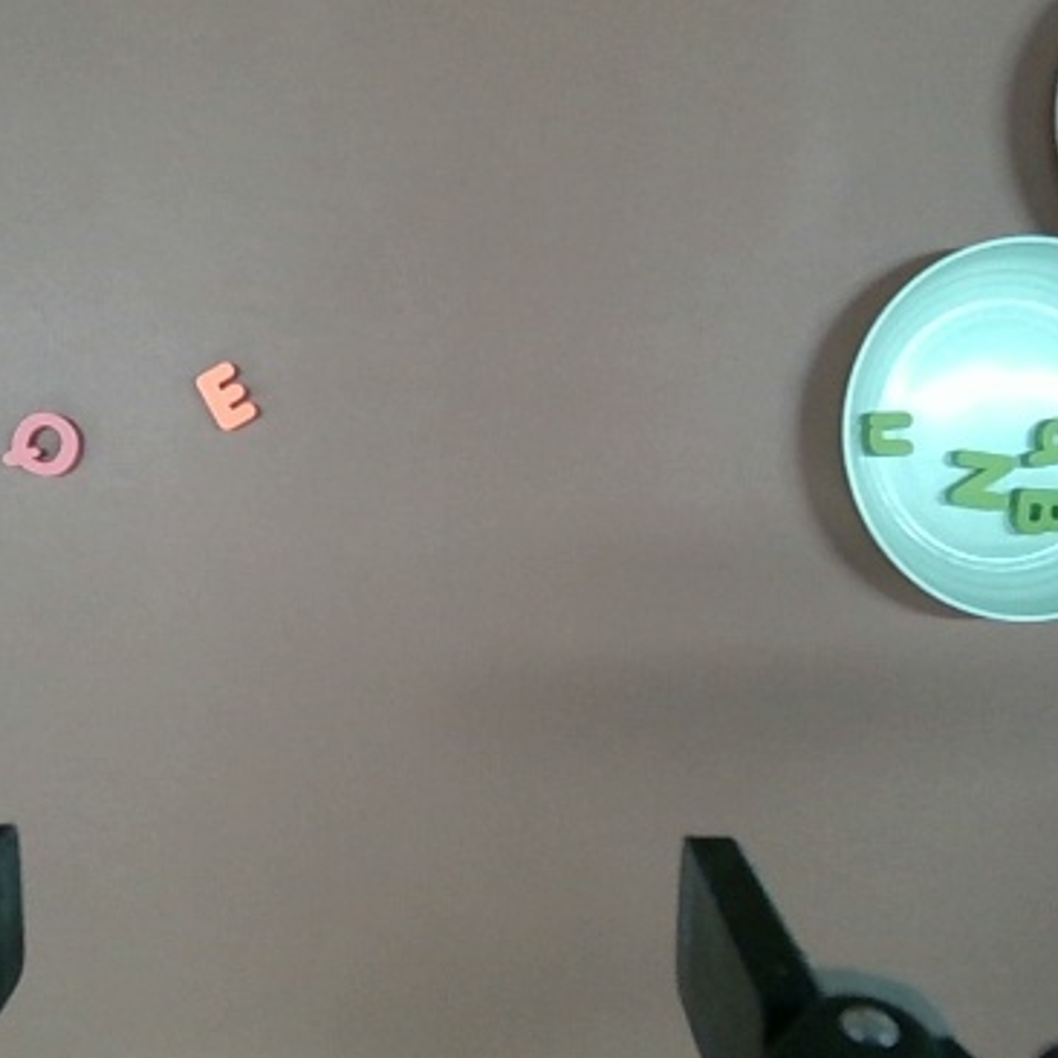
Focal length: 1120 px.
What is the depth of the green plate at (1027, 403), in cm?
58.1
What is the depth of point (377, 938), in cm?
59.2
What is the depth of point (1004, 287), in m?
0.587
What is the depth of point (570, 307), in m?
0.588
